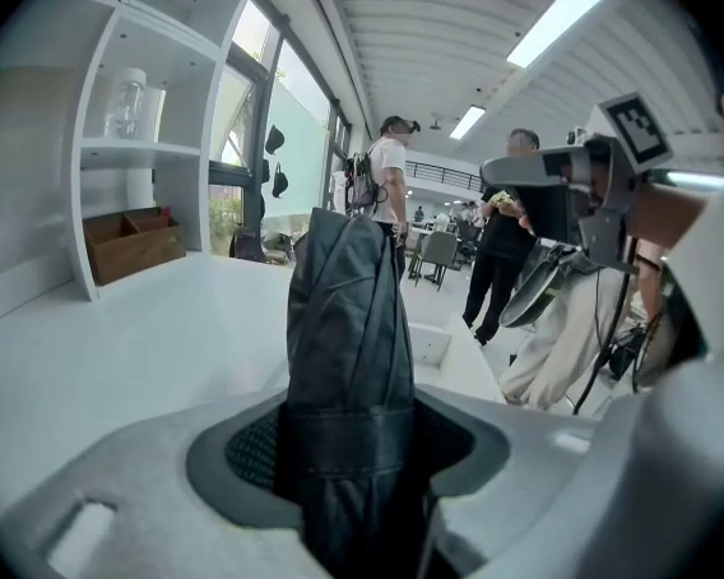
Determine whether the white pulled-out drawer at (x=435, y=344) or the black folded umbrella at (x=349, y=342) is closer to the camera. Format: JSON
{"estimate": "black folded umbrella"}

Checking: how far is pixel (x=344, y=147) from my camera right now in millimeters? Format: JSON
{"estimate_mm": 3081}

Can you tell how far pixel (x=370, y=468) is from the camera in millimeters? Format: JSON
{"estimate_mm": 68}

